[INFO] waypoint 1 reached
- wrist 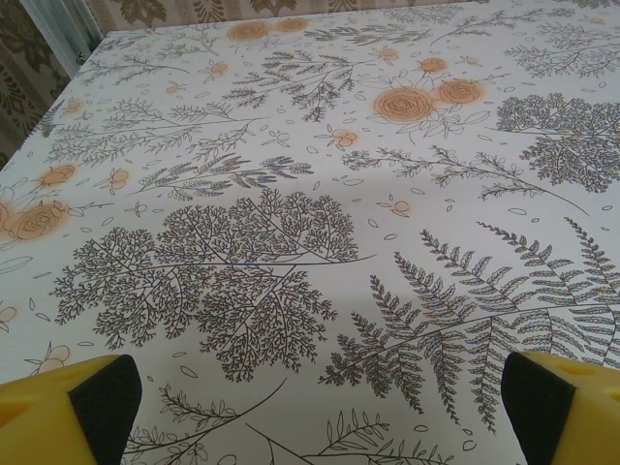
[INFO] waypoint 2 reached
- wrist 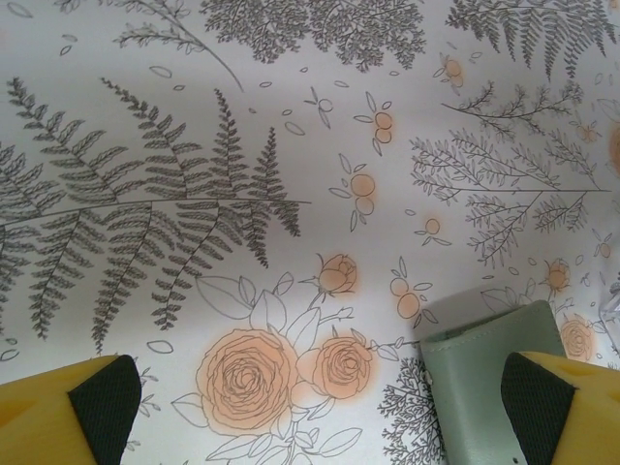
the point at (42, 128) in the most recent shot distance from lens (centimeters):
13.6
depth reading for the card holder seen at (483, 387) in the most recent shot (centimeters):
16.4
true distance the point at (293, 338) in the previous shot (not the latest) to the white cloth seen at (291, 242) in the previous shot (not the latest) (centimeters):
5.2
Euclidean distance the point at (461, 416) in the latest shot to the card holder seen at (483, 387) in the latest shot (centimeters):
1.6
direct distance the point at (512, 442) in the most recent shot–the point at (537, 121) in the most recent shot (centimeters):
18.1
